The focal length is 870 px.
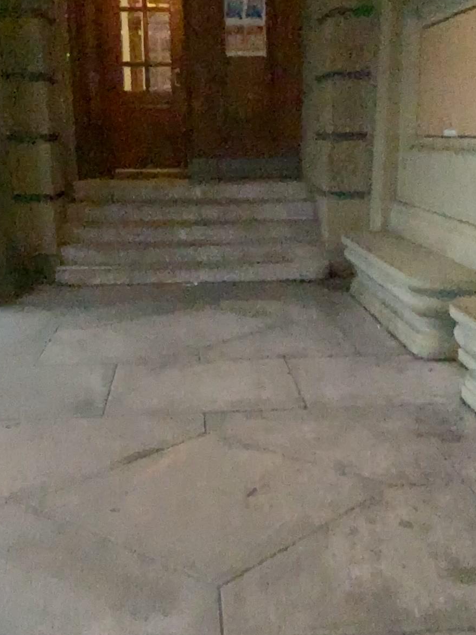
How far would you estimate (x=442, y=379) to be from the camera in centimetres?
451

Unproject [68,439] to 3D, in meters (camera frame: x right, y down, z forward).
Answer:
(-0.74, 0.53, 3.73)

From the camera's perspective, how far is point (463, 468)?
10.9 ft

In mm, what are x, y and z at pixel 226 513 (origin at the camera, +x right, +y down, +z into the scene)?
(-40, 691, 3018)

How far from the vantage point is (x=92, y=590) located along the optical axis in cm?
251

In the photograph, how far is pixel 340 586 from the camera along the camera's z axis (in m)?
2.50

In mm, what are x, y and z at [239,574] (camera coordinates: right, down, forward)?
(3, 781, 2588)

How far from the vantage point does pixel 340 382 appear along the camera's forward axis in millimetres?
4432

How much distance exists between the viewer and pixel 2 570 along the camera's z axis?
2639 mm

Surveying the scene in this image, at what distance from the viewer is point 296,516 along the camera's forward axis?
9.74 feet

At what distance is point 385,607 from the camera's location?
238 cm

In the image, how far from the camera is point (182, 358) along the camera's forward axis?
16.0ft
